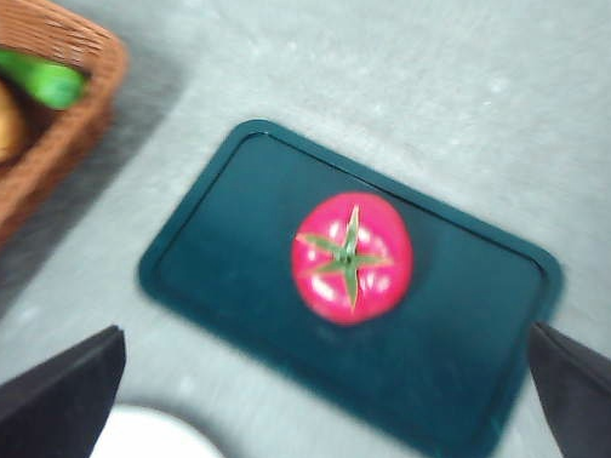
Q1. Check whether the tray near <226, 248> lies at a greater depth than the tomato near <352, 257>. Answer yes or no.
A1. yes

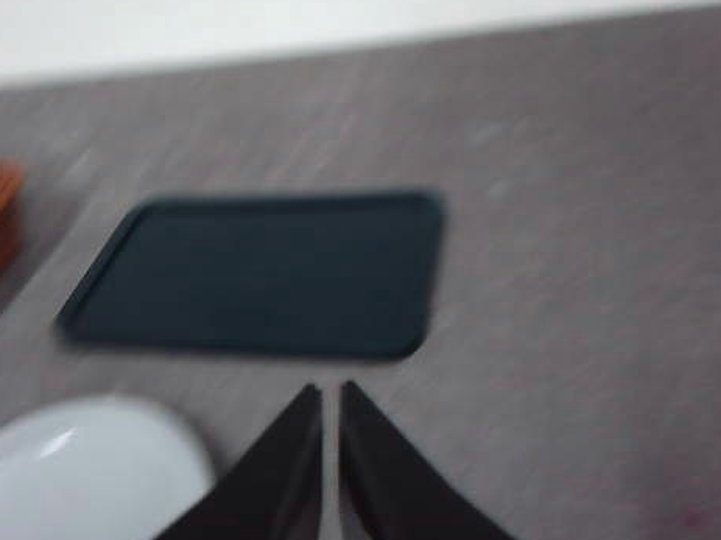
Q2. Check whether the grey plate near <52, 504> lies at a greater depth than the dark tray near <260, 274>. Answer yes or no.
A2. no

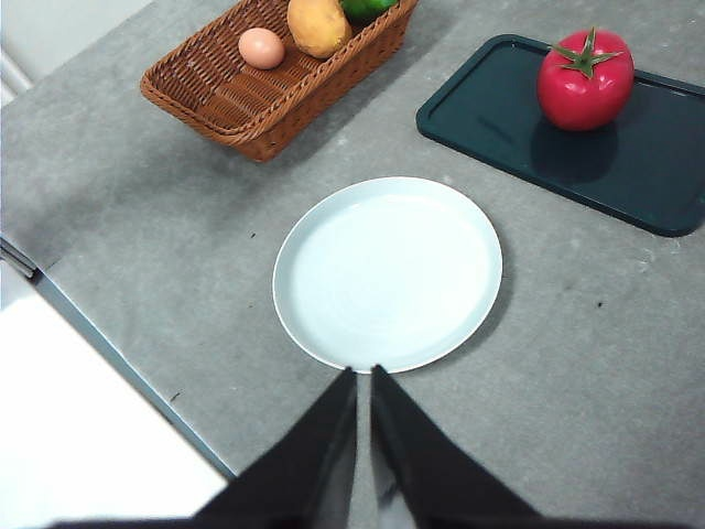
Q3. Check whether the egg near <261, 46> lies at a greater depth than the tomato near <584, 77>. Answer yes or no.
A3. yes

